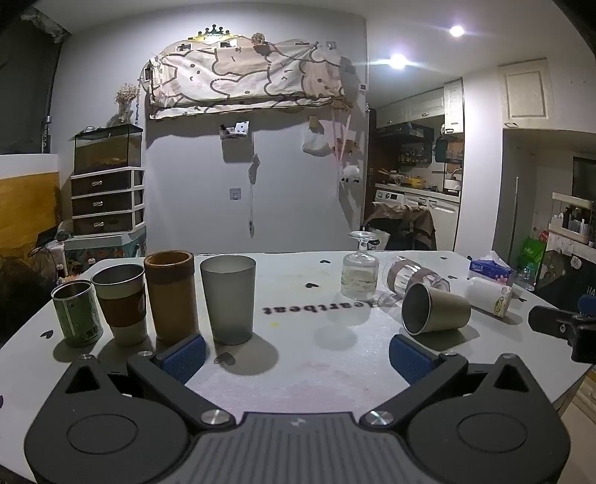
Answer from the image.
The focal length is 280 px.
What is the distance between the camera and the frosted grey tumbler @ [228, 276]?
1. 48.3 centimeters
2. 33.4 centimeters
2.
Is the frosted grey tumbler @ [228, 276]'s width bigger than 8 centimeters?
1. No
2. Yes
1.
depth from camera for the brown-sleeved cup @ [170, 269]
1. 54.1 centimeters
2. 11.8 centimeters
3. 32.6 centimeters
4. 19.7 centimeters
3.
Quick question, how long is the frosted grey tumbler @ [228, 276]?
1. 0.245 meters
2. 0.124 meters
2.
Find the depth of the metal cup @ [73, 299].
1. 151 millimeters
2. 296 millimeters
2.
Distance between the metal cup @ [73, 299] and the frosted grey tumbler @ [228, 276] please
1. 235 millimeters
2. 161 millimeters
1.
